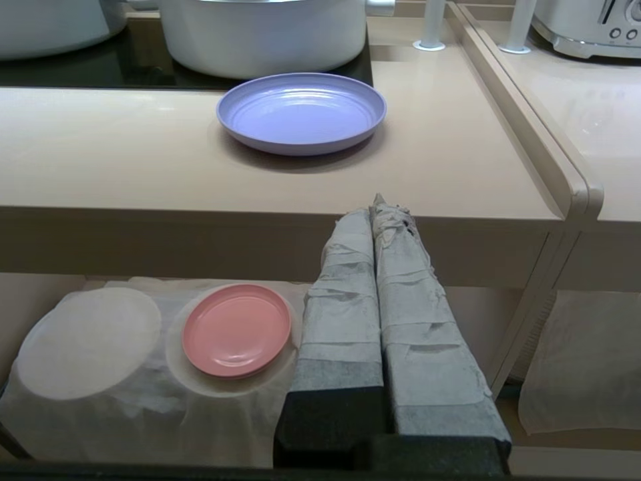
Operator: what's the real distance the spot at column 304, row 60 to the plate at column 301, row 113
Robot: 0.104 m
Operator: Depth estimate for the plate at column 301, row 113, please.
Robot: 0.532 m
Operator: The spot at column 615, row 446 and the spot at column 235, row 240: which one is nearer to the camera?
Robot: the spot at column 235, row 240
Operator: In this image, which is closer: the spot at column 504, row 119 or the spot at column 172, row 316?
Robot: the spot at column 504, row 119
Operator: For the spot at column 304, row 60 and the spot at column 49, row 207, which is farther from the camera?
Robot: the spot at column 304, row 60
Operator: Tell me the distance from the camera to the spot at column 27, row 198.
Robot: 0.407 m
